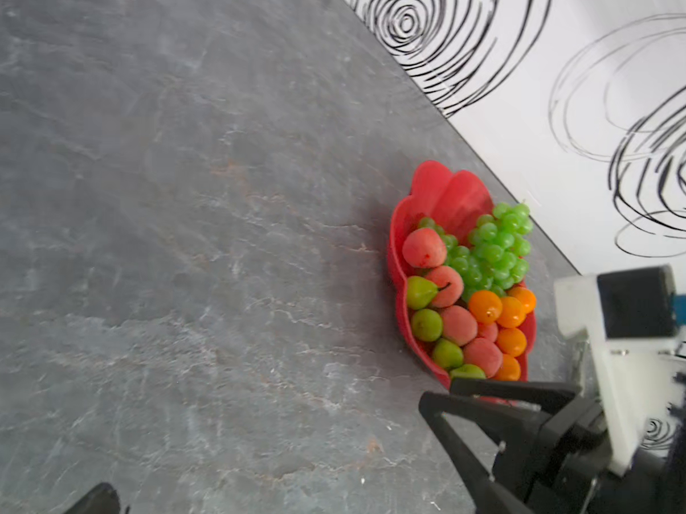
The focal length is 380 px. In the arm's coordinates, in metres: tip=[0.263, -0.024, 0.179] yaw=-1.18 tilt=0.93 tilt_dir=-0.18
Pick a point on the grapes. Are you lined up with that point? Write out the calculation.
Grapes: at (495, 248)
Going straight down, the gripper lands at: (129, 436)
Error right in the picture ≈ 0.344 m
Error up in the picture ≈ 0.163 m
Picture right, in the arm's axes = (cos(yaw), sin(yaw)) = (cos(-1.18), sin(-1.18)) = (0.381, -0.925)
Picture up, in the arm's axes = (-sin(yaw), cos(yaw)) = (0.925, 0.381)
Move = error right × picture right + error up × picture up = 0.344 × (0.381, -0.925) + 0.163 × (0.925, 0.381) = (0.282, -0.256) m
New position = tip + move = (0.263, -0.024) + (0.282, -0.256) = (0.545, -0.280) m
Distance to move = √(0.282² + (-0.256)²) = 0.381 m
Lined up (within 0.02 m)? 0.381 ≥ 0.02, so no
